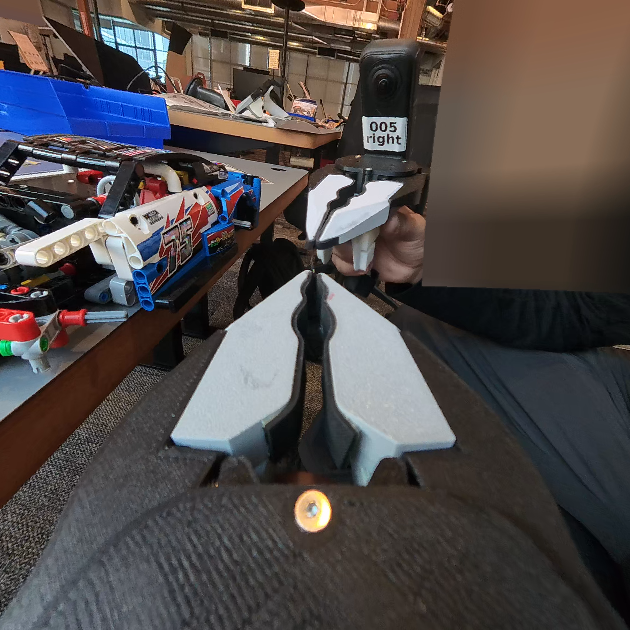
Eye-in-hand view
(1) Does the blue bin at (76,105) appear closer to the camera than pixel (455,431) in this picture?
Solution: no
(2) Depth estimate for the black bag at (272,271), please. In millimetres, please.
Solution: about 923 mm
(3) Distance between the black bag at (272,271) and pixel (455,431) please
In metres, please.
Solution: about 0.887 m
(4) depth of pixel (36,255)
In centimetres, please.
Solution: about 11.0 cm
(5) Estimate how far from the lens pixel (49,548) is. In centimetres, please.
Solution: about 5.1 cm
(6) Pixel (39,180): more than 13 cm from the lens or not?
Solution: yes
